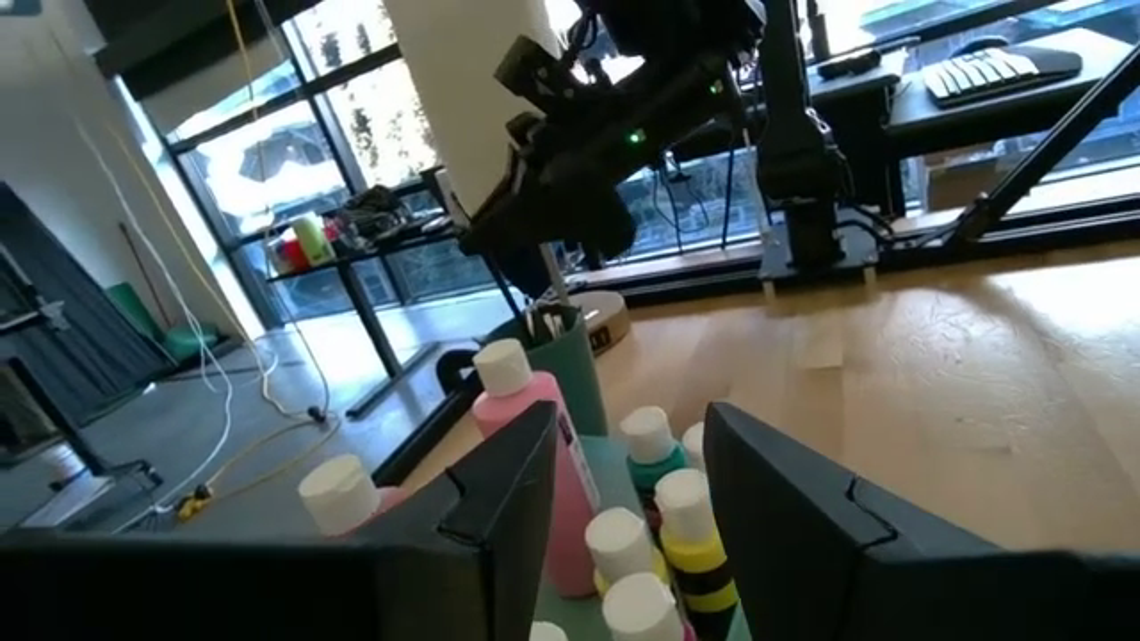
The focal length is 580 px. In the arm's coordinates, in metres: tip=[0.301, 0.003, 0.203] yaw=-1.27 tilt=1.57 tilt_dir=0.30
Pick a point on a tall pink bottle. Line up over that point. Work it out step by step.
Tall pink bottle: at (517, 385)
Going straight down, the gripper lands: below the picture
Error right in the picture ≈ -0.061 m
Error up in the picture ≈ 0.184 m
Picture right, in the arm's axes = (cos(yaw), sin(yaw)) = (cos(-1.27), sin(-1.27)) = (0.296, -0.955)
Picture up, in the arm's axes = (-sin(yaw), cos(yaw)) = (0.955, 0.296)
Move = error right × picture right + error up × picture up = -0.061 × (0.296, -0.955) + 0.184 × (0.955, 0.296) = (0.158, 0.113) m
Goal = tip + move = (0.301, 0.003) + (0.158, 0.113) = (0.459, 0.116) m
Length of the move = √(0.158² + 0.113²) = 0.194 m
Lined up before moving (within 0.02 m)? 0.194 ≥ 0.02, so no
